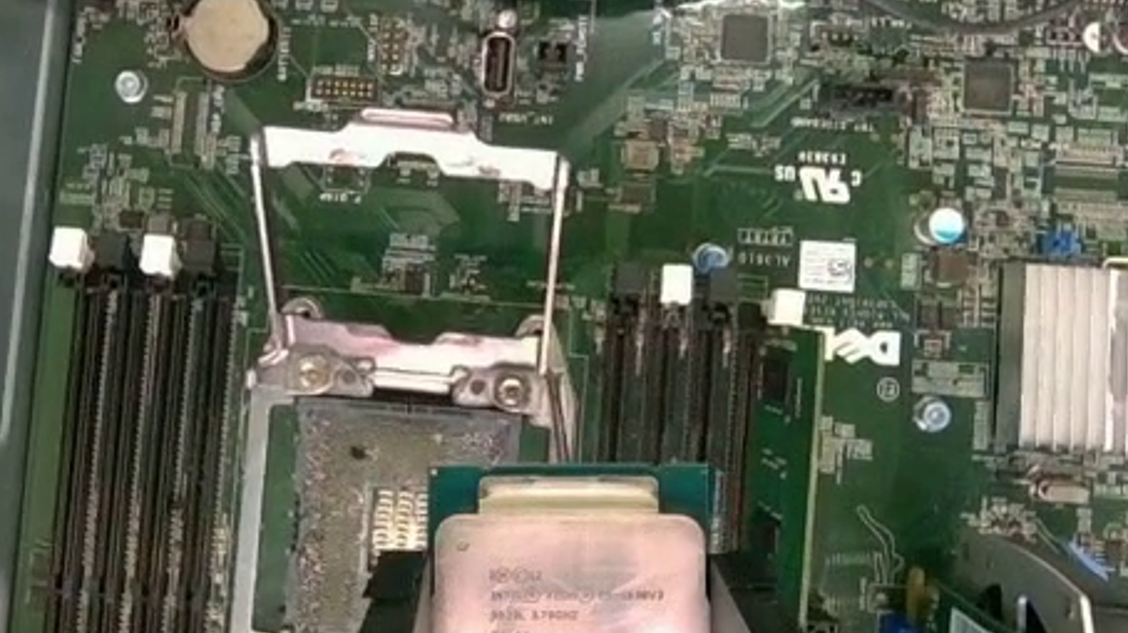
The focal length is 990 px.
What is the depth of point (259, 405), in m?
0.23
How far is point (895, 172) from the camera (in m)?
0.23
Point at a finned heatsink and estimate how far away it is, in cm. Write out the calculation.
Location: (1106, 351)
Endpoints: (1104, 452), (1112, 269)
Apparent size = sqrt((1112 - 1104)^2 + (452 - 269)^2) = 183 px
Physical size: about 4.1 cm
Distance from the camera = focal length * physical size / apparent size = 990 * 4.1 / 183 = 22.2 cm
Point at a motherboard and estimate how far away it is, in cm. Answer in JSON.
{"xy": [957, 294], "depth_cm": 23.0}
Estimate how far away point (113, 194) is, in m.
0.24
